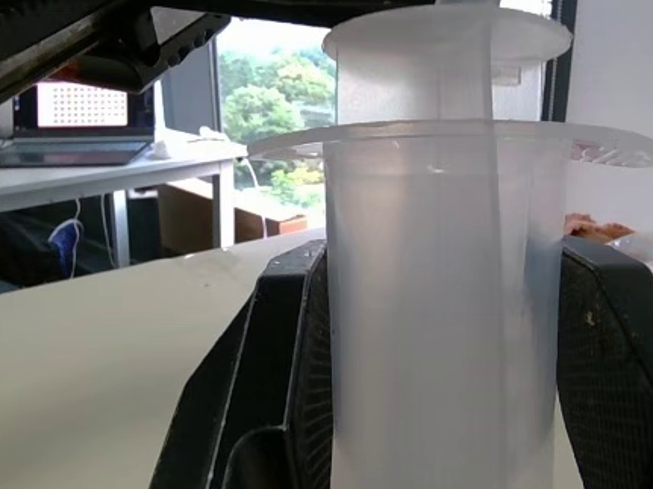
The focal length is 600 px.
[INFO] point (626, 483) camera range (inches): 2.5
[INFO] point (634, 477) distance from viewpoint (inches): 2.4
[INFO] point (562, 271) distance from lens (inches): 3.3
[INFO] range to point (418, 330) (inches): 3.2
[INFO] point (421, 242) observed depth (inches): 3.1
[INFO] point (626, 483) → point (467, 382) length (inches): 0.9
